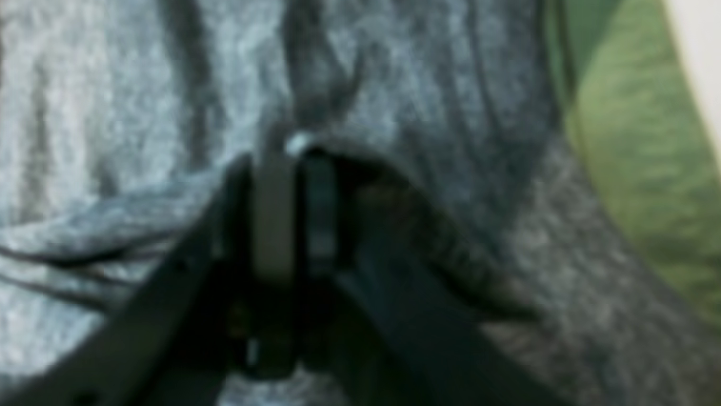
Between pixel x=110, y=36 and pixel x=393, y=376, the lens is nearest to pixel x=393, y=376.
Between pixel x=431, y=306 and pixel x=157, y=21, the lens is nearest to pixel x=431, y=306.
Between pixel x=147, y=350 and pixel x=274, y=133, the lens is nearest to pixel x=147, y=350.
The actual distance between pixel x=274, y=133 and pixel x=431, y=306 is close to 85 millimeters.
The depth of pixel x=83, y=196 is 154 millimeters.
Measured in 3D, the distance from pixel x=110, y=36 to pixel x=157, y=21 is 22 millimeters.
